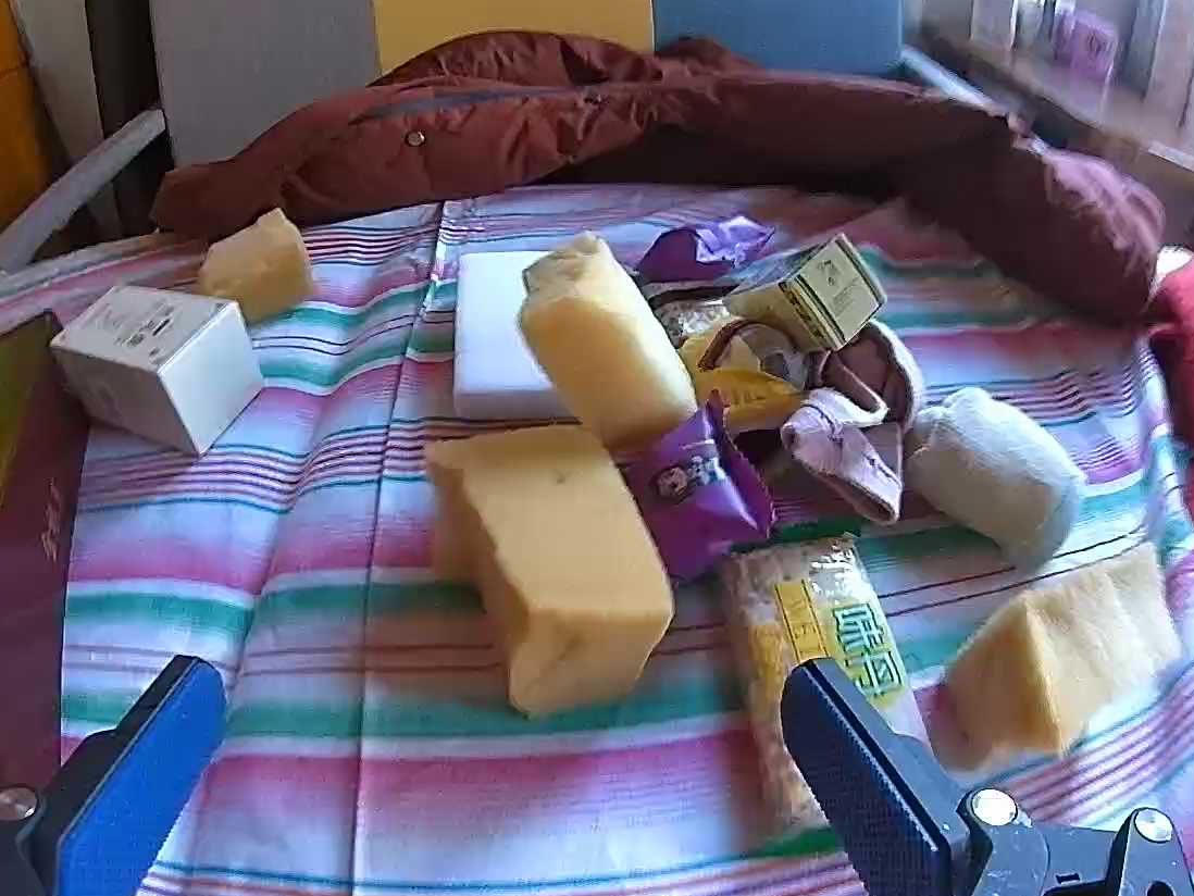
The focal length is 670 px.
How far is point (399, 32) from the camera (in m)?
0.761
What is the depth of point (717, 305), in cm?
28.9
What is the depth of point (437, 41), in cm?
76.7
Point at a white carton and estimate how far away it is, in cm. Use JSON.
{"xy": [157, 363], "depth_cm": 24.4}
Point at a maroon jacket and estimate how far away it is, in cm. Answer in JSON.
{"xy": [489, 112], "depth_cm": 37.7}
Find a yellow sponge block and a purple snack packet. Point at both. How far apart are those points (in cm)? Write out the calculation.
Yellow sponge block: at (537, 515), depth ≈ 17.5 cm
Purple snack packet: at (700, 495), depth ≈ 18.8 cm
Offset across the image ≈ 4.8 cm
Depth offset = 18.8 - 17.5 = 1.3 cm
Total distance = sqrt(offset across the image^2 + depth offset^2) = sqrt(4.8^2 + 1.3^2) = 5.0 cm
